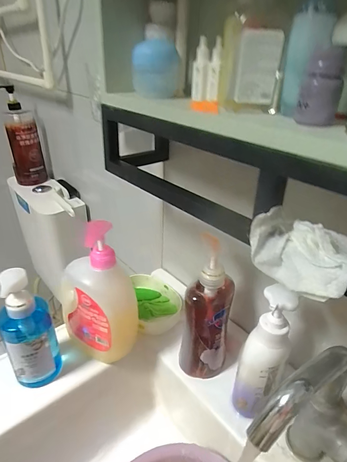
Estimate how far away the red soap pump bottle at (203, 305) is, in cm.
46.1
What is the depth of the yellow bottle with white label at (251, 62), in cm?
32.5
